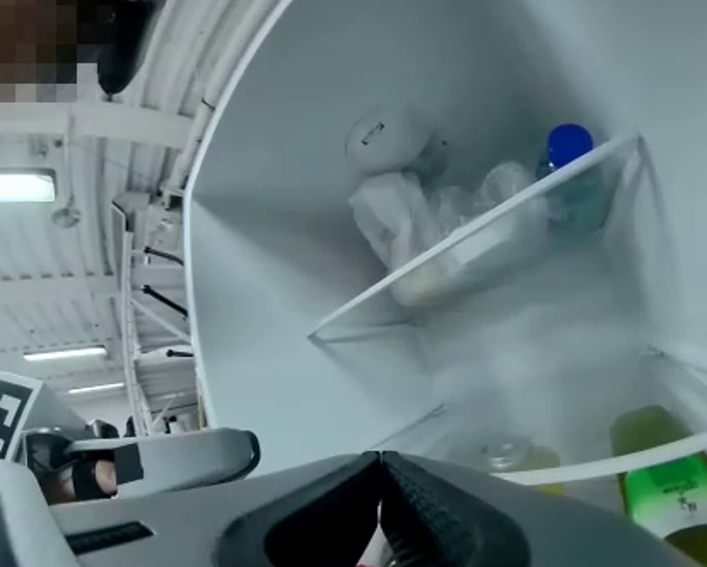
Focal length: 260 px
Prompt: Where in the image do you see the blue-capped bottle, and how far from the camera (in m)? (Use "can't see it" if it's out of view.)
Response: (x=569, y=154), 0.173 metres

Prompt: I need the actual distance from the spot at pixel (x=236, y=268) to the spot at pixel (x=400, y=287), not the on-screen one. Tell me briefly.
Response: My estimate is 0.232 metres.

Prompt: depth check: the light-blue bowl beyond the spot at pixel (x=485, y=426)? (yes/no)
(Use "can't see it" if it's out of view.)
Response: can't see it

